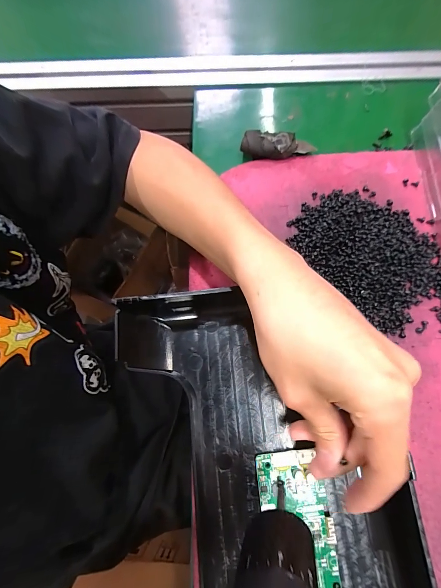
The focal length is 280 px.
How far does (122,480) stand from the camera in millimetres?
353

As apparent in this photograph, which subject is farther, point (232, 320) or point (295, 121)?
point (295, 121)

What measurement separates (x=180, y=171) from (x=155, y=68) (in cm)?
20.7

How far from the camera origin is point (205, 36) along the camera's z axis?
14.19 inches

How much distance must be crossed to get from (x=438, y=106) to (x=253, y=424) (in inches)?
12.96

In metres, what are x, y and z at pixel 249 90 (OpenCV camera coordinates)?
(0.036, -0.222, 0.327)

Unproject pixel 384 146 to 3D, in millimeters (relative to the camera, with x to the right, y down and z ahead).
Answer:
(171, -150, 288)

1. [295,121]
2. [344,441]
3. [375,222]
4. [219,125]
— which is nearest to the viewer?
[344,441]

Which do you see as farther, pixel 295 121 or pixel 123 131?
pixel 295 121

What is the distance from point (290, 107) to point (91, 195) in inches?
8.95

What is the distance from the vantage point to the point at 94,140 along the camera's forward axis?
254 millimetres

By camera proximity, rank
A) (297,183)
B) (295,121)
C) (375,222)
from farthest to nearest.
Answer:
(295,121) → (297,183) → (375,222)

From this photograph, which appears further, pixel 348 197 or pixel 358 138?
pixel 358 138

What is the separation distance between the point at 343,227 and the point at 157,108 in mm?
277

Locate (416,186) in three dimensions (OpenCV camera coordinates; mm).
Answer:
(192, -102, 265)

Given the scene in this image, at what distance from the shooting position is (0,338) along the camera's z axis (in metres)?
0.234

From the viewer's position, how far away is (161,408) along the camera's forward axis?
1.280ft

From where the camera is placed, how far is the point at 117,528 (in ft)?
1.123

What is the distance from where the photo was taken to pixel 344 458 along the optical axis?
0.156 metres

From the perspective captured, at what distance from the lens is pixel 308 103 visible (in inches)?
12.31

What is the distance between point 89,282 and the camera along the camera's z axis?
1020 millimetres

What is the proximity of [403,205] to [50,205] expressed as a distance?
0.310 meters

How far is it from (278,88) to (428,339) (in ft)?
0.991
